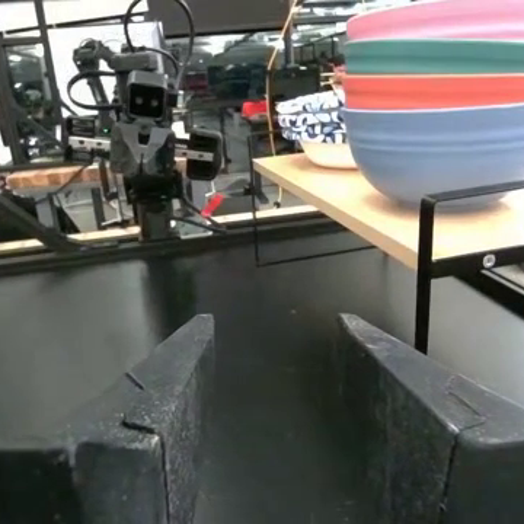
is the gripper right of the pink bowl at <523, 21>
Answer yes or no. no
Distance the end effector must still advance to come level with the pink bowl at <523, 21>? That'd be 17.9 cm.
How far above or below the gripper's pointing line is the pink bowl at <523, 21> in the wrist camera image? 8.8 cm up in the tool frame.
